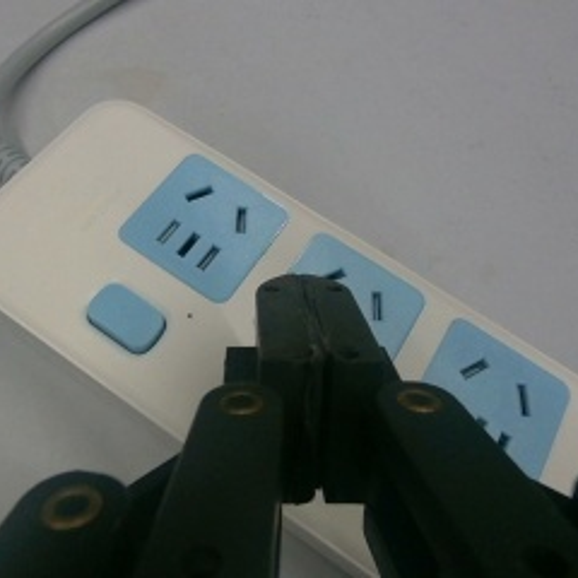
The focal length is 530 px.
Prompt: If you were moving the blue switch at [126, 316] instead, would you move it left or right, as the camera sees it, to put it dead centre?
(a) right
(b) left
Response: a

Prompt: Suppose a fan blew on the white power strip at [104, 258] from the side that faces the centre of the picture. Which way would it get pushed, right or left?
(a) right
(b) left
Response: b

